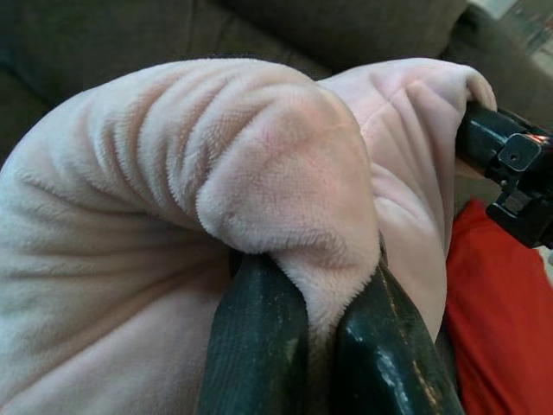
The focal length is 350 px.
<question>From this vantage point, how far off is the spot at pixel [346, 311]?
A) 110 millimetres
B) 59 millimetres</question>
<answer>B</answer>
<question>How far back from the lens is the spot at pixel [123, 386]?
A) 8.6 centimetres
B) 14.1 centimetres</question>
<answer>A</answer>
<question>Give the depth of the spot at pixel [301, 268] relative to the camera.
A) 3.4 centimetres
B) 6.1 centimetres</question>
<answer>B</answer>
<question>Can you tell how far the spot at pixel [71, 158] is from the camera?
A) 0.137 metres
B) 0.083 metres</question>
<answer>B</answer>
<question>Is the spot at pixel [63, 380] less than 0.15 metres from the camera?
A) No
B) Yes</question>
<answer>B</answer>
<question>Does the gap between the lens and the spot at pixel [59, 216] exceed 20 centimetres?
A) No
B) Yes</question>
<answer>A</answer>
